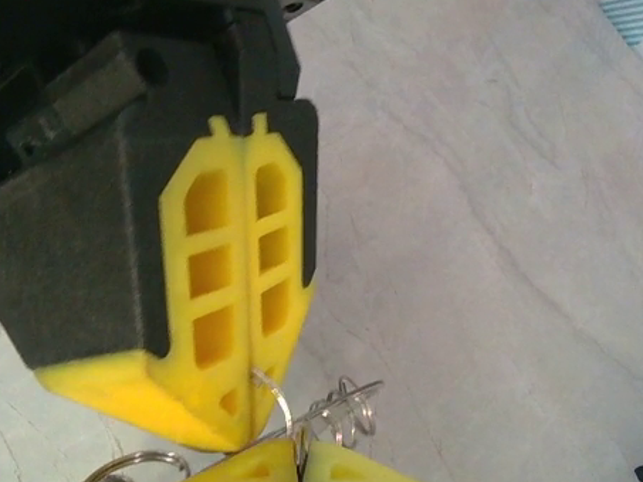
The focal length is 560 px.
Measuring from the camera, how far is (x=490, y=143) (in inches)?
18.52

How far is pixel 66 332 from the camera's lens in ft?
0.30

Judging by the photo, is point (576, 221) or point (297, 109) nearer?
point (297, 109)

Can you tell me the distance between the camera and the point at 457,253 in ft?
1.26

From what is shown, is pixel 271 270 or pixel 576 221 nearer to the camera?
pixel 271 270

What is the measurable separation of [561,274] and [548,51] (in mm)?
302

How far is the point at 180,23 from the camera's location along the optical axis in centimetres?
9.1

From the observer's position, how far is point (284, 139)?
0.351ft

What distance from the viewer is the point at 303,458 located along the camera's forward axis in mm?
82

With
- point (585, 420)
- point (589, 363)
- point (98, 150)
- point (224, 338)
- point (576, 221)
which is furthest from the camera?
point (576, 221)

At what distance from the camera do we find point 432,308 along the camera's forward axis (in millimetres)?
348

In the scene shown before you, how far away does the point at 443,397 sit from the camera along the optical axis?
12.39 inches

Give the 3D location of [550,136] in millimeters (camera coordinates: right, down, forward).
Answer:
(203, -93, 511)

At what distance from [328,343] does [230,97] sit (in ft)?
0.74

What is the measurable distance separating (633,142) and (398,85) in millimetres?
261

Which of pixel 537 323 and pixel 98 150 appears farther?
pixel 537 323

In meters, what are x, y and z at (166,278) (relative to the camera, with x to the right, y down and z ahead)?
(-0.024, 0.006, 0.083)

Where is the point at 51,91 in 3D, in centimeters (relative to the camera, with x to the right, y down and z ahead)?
(-4.2, -2.3, 8.6)

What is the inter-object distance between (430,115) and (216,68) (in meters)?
0.39

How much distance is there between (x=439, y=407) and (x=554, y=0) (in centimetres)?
57.4

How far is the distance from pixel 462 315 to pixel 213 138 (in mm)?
292

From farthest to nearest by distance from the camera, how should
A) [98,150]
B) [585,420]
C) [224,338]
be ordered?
[585,420]
[224,338]
[98,150]

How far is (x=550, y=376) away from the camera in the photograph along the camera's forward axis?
35.3 centimetres
